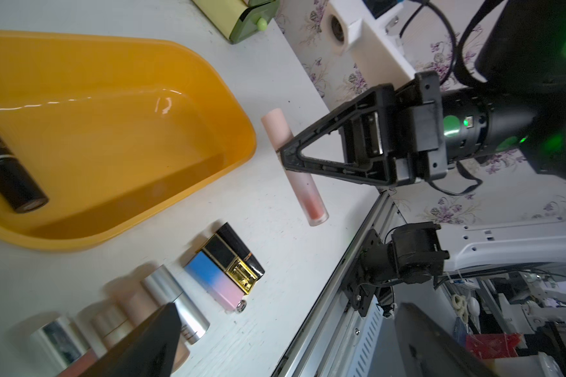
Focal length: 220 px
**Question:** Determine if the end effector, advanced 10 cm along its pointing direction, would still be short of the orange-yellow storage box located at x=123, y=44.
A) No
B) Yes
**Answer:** B) Yes

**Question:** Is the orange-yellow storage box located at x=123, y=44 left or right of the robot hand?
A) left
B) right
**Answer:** A) left

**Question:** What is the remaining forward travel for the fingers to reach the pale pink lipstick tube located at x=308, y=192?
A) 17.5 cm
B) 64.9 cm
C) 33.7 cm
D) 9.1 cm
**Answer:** D) 9.1 cm

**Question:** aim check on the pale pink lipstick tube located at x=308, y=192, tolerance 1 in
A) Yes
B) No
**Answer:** A) Yes

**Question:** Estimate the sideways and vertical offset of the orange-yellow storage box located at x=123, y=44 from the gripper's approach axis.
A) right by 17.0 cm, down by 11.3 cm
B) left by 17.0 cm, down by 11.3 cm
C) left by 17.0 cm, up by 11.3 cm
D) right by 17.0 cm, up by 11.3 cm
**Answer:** C) left by 17.0 cm, up by 11.3 cm

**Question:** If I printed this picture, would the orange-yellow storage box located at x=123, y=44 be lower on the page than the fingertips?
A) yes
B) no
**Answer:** B) no

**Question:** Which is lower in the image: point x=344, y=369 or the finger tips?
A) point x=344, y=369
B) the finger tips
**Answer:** A) point x=344, y=369

